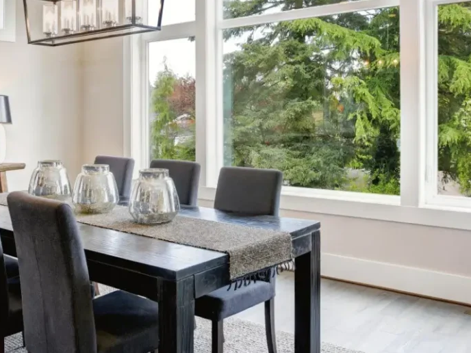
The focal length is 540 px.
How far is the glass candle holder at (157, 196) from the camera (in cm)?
245.3
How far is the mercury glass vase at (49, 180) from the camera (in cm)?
281.2
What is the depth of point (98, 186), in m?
2.697
